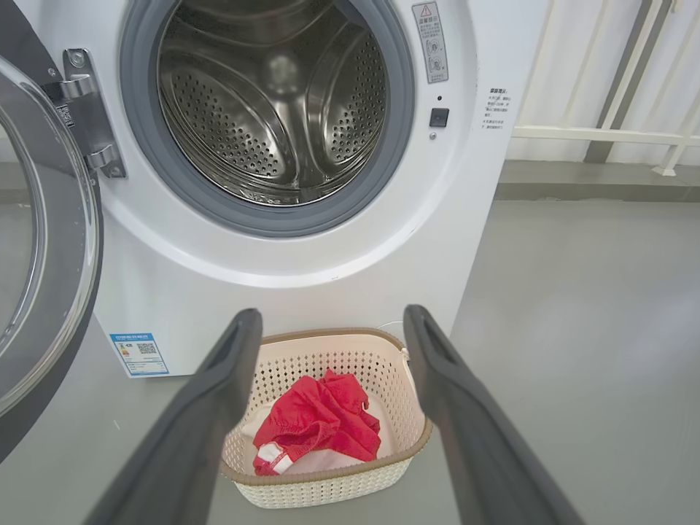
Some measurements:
How far does the spot at pixel (629,294) lie from the point of view of this shot?
A) 87 centimetres B) 43 centimetres
A) 87 centimetres
In this photo, does the spot at pixel (618,376) lie less than 100 centimetres from the point the shot was taken from?
A) Yes B) No
A) Yes
Tell me the distance from the viewpoint to the white washing machine located at (286,291).
A) 30 centimetres B) 9 centimetres C) 17 centimetres D) 54 centimetres
D) 54 centimetres
closest to cam between the cream basket located at (331,493) and the spot at pixel (520,278)?
A) the cream basket located at (331,493) B) the spot at pixel (520,278)
A) the cream basket located at (331,493)
I want to know how far the spot at pixel (517,207) is from the camera.
A) 37 centimetres B) 68 centimetres C) 126 centimetres
C) 126 centimetres
Estimate how far from the lens the spot at pixel (435,47) is.
A) 178 centimetres B) 384 centimetres C) 38 centimetres D) 82 centimetres
C) 38 centimetres
How much distance separates the camera from the spot at pixel (412,479)?
A) 50 centimetres B) 34 centimetres
A) 50 centimetres
